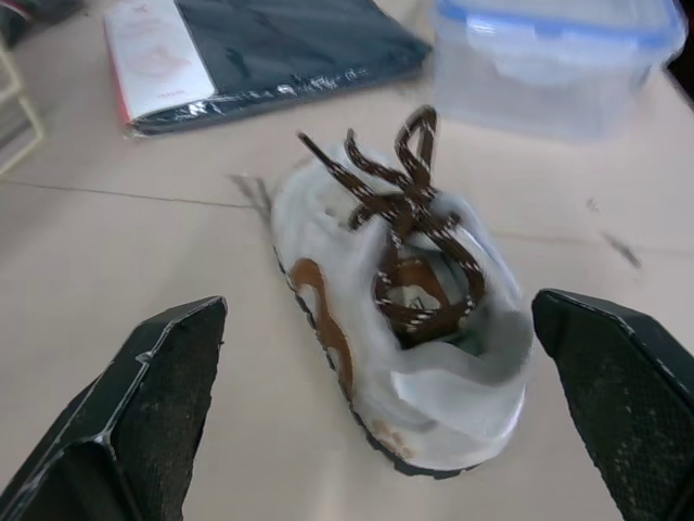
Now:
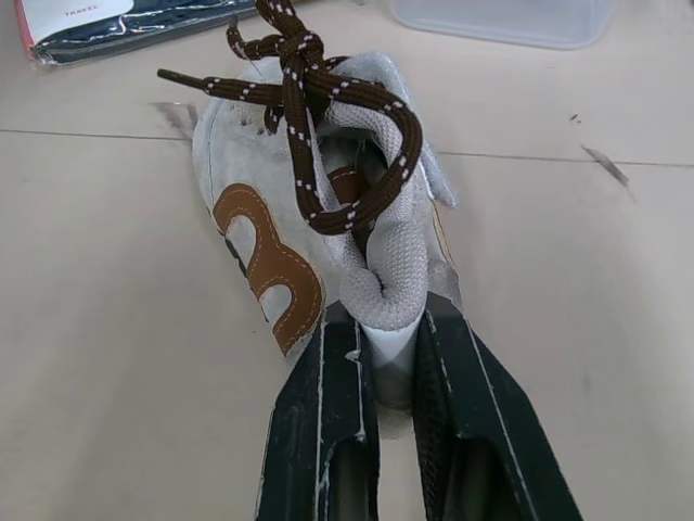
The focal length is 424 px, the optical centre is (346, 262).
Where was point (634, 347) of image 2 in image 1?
hidden
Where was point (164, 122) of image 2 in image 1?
[236, 191]
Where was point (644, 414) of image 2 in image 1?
hidden
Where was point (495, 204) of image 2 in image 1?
[525, 280]
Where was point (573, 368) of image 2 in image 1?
hidden
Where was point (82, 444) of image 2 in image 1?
hidden
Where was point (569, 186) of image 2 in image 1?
[590, 266]
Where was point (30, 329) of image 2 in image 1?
hidden
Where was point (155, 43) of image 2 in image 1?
[225, 122]
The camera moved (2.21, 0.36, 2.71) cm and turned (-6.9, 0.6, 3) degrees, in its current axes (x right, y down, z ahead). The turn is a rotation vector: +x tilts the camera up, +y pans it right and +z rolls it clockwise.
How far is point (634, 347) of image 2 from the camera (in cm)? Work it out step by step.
Match in image 1: hidden, so can't triangulate
Depth ≈ 14.1 cm
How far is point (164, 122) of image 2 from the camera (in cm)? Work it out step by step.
Match in image 1: (236, 191)
Lens distortion: small
Corrected for the turn = (236, 191) rotated by (6.9, -0.6, -3) degrees = (223, 143)
Shift in x = 223 - 164 = 59 px
Pixels from centre = 223 - 346 = -123 px
Depth = (focal length · move right - pixels from centre · move ahead) / shift = (424 · 2.21 - (-123) · 2.71) / 59 = (937.04 - (-333.33)) / 59 = 1270.37 / 59 = 21.5 cm
